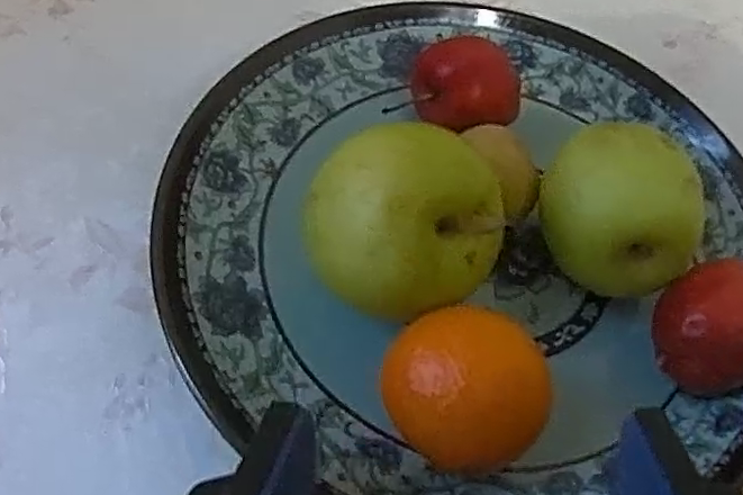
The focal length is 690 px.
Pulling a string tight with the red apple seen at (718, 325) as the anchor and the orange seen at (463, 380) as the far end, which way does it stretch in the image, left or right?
left
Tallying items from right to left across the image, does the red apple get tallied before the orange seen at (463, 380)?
yes
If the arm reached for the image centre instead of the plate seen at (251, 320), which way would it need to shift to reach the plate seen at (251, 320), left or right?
left
